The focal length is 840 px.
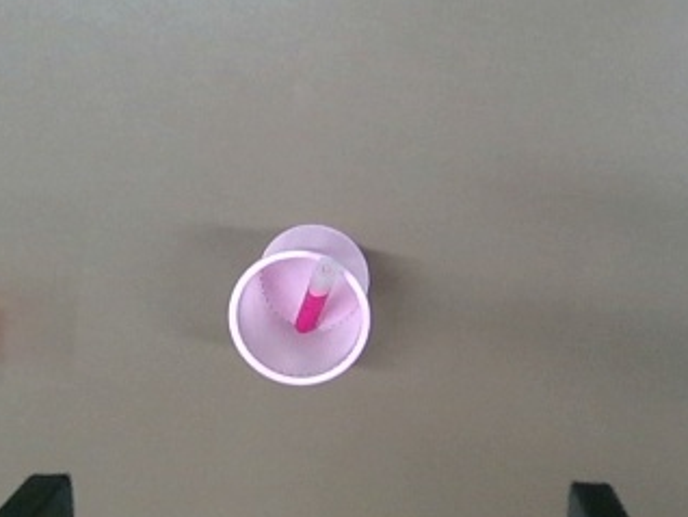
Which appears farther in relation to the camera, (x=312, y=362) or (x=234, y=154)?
(x=234, y=154)

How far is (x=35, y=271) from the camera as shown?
0.642m

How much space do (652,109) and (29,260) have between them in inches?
18.60

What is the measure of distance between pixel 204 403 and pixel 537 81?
0.349 meters

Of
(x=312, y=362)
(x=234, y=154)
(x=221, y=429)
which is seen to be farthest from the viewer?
(x=221, y=429)

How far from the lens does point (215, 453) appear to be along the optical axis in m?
0.668

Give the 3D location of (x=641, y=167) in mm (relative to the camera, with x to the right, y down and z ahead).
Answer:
(215, -66, 595)

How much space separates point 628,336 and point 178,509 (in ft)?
1.236

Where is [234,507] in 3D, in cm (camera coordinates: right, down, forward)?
(-8.6, 19.7, 67.8)

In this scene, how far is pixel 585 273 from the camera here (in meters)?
0.616

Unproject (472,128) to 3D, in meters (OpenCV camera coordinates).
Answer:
(0.093, -0.093, 0.596)

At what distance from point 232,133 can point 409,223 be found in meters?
0.145

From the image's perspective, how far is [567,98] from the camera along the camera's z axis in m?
0.586

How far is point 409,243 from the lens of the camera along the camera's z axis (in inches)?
24.35

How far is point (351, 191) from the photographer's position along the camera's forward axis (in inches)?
24.09

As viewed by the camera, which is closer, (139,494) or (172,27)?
(172,27)

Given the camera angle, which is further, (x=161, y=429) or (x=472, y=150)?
(x=161, y=429)

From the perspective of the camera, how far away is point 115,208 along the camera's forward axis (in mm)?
626

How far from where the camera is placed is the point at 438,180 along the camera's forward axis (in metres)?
0.606

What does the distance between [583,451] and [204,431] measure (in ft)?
0.964

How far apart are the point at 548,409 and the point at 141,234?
335 mm

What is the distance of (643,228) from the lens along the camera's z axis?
0.605 metres

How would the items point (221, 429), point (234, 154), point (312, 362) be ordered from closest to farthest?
point (312, 362) → point (234, 154) → point (221, 429)
